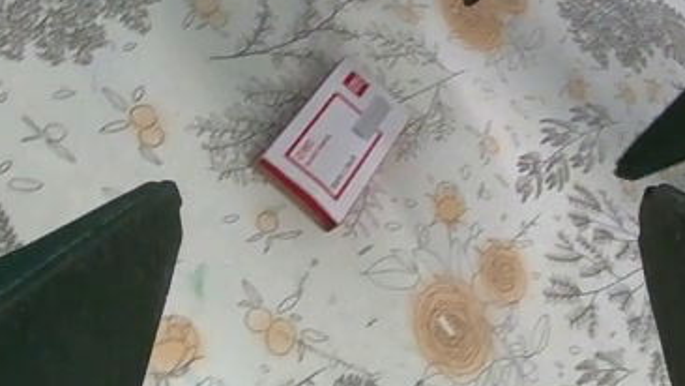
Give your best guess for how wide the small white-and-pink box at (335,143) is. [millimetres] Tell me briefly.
To fit around the small white-and-pink box at (335,143), the fingers should spread 39 mm.
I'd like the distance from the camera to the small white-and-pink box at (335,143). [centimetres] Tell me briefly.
Measured from the camera, the small white-and-pink box at (335,143) is 31.7 cm away.
